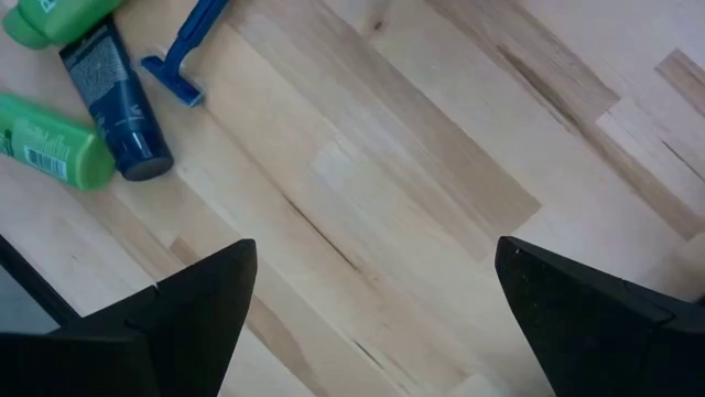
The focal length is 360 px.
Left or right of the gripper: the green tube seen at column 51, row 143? Left, I think.
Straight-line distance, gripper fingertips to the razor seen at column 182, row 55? The razor seen at column 182, row 55 is 16.4cm away.
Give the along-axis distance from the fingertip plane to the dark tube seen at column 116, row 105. 10.8cm.
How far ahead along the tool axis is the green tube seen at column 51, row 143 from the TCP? About 10.9cm.
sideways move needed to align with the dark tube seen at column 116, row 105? About 14.2cm to the left, I think.
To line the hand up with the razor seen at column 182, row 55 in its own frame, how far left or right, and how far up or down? Move the gripper 10.2cm to the left and 5.9cm up.
